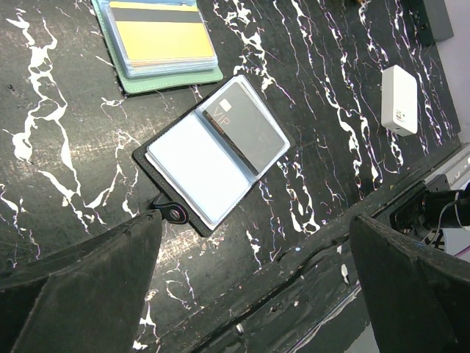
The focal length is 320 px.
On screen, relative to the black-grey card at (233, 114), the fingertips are lower.
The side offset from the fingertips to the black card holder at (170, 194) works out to 3.0 inches to the left.
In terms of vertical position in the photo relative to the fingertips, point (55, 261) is further down.
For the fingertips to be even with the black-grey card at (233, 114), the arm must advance 6.8 inches.
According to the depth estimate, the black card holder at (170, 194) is 11.3 inches from the camera.
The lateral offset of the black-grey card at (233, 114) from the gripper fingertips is 0.9 inches to the left.
